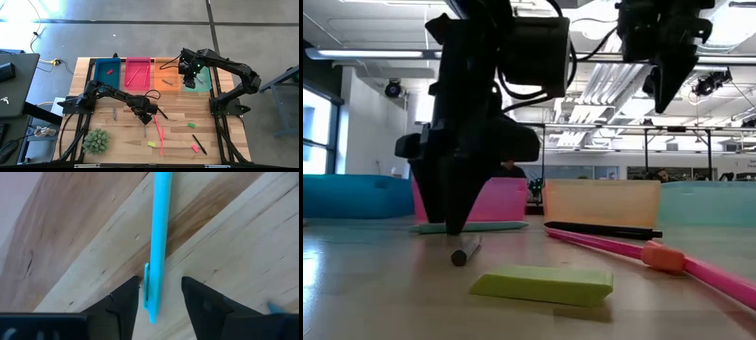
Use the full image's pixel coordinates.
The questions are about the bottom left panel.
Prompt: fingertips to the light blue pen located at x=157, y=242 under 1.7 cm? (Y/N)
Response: N

